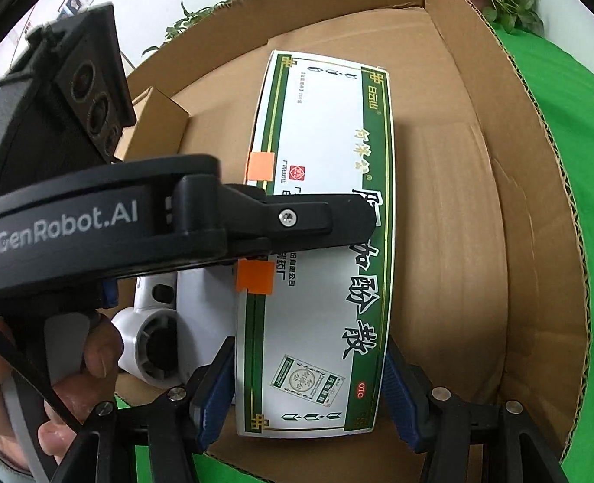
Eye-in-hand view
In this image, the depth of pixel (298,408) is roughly 9.1cm.
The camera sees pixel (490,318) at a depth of 9.9cm.
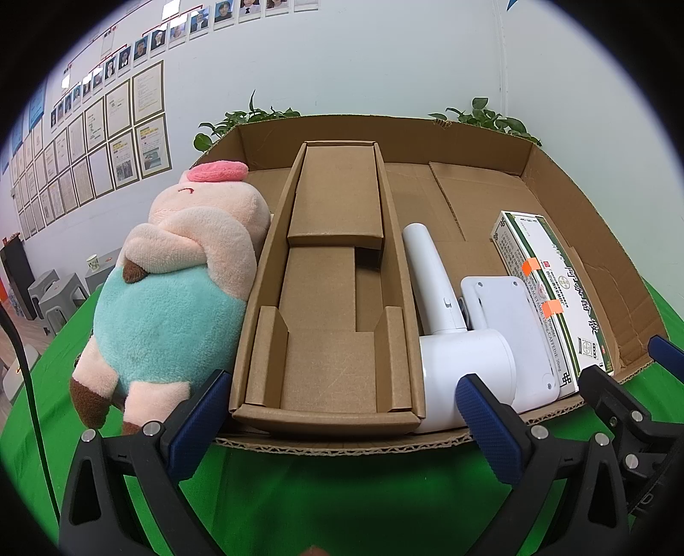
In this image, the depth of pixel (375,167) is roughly 22.9cm.
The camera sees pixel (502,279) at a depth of 18.6cm.
